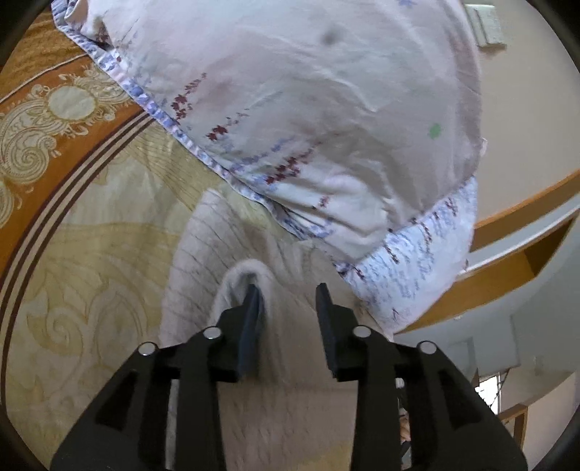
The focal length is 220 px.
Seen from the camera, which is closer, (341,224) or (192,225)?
(192,225)

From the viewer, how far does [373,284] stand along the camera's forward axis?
363mm

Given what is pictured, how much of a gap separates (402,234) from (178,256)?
0.363m

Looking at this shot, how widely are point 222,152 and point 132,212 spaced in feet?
0.298

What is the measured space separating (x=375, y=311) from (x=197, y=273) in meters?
0.398

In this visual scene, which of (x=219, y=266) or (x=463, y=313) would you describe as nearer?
(x=219, y=266)

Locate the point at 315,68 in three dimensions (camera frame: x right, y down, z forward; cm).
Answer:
(1.8, -11.2, 11.5)

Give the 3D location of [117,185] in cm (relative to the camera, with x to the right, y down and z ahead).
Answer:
(-10.9, -3.3, 10.7)

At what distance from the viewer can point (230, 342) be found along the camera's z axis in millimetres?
74

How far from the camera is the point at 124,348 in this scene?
81 mm

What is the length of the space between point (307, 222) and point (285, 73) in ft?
0.534

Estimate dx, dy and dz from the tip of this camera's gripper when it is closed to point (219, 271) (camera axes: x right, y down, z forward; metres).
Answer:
(-0.045, -0.013, 0.006)

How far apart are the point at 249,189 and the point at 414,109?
7.00 inches

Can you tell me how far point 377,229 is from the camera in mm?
294

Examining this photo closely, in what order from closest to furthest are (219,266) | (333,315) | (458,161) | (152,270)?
(333,315) → (152,270) → (219,266) → (458,161)

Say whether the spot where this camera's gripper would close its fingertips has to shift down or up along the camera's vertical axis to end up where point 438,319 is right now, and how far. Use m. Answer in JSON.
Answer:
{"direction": "down", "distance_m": 0.649}

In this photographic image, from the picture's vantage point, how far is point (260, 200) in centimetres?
22.7

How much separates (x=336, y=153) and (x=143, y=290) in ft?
0.593

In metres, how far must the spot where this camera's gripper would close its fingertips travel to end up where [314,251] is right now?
0.158

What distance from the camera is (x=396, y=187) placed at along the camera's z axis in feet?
0.792

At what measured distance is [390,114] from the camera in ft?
0.490

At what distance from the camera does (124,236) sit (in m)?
0.105

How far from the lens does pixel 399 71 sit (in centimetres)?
11.8

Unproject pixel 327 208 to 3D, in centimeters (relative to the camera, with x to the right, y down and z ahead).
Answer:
(4.0, -3.1, 23.0)

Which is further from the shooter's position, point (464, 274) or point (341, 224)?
point (464, 274)

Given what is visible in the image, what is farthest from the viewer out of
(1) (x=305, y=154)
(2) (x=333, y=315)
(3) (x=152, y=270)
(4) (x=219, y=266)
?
(1) (x=305, y=154)

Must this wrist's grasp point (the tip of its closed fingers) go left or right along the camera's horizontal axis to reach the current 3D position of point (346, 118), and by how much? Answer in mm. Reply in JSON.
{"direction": "right", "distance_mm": 44}
